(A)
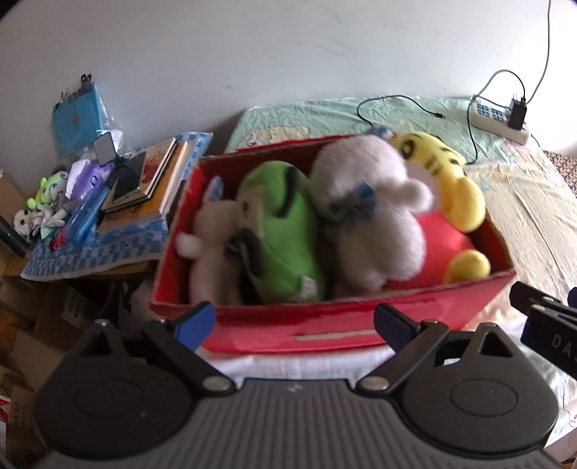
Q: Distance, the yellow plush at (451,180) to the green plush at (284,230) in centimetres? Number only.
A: 14.1
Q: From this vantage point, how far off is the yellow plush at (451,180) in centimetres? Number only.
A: 19.0
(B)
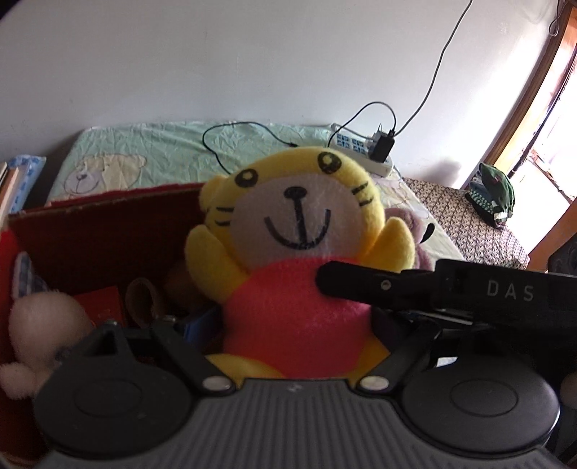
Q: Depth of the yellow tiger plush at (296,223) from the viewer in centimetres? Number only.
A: 14.0
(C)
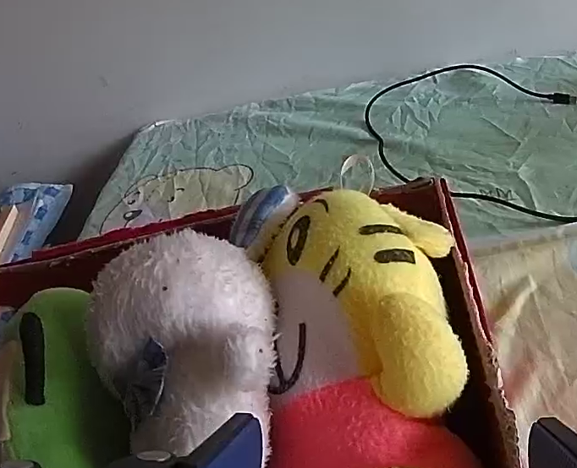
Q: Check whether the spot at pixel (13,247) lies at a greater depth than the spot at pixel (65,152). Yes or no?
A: No
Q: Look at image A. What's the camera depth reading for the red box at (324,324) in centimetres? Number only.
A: 19.2
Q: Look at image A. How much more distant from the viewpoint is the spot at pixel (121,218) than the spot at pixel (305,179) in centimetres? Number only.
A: 24.1
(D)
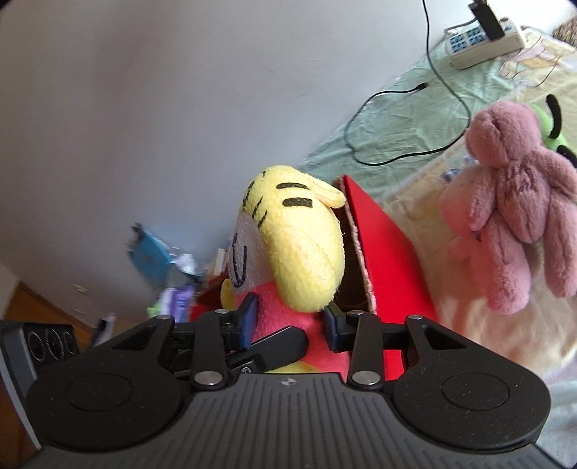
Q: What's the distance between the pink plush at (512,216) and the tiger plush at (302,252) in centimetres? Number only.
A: 14.3
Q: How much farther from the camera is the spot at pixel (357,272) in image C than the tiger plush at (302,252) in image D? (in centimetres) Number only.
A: 10.3
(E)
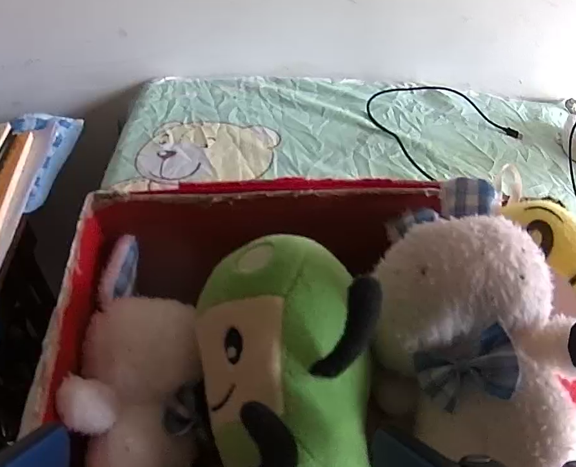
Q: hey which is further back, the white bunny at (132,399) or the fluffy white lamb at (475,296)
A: white bunny
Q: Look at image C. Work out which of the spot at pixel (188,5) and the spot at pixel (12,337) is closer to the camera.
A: spot at pixel (12,337)
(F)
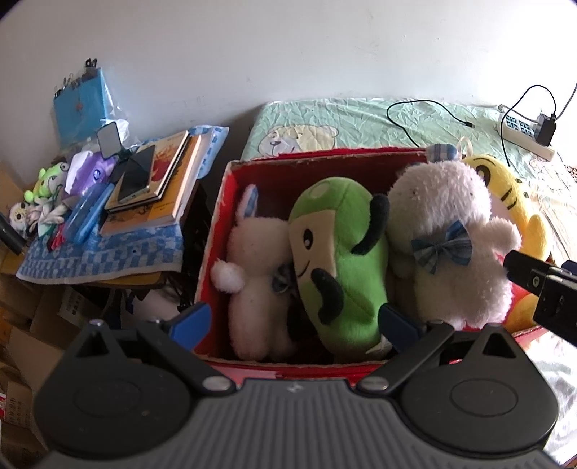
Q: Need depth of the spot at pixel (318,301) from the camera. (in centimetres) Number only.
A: 16.3
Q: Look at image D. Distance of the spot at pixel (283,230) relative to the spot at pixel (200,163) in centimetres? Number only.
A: 65.4
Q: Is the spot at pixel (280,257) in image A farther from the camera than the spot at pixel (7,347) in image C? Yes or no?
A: No
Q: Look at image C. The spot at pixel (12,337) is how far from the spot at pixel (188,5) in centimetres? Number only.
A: 51.6
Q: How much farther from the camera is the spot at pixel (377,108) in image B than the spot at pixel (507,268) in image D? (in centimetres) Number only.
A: 57.9
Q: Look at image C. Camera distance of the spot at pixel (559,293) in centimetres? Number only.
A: 39.1
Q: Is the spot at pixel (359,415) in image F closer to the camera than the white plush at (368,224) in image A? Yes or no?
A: Yes
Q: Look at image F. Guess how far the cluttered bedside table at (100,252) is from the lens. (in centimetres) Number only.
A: 39.2
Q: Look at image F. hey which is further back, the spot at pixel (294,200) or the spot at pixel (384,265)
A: spot at pixel (294,200)
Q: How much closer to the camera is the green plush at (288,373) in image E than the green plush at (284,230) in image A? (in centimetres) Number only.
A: 3.8
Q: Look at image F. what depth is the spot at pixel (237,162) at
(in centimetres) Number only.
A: 24.8
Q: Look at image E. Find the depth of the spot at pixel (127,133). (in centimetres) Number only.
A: 53.0
